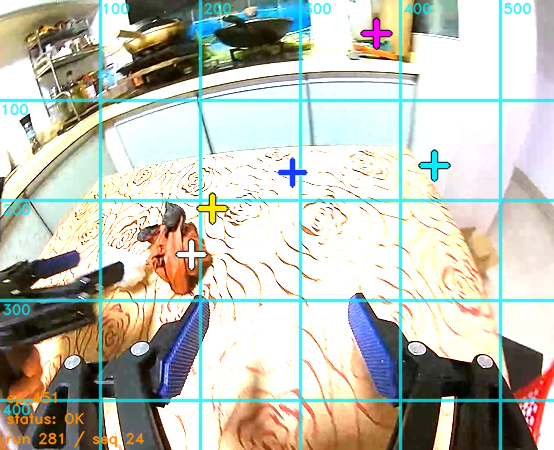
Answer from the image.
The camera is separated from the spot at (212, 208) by 319 mm.
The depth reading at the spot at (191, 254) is 224 mm.
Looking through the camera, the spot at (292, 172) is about 359 mm away.
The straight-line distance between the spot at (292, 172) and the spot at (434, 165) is 603 mm.
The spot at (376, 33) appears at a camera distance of 793 mm.
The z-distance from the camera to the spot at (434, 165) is 691 mm.
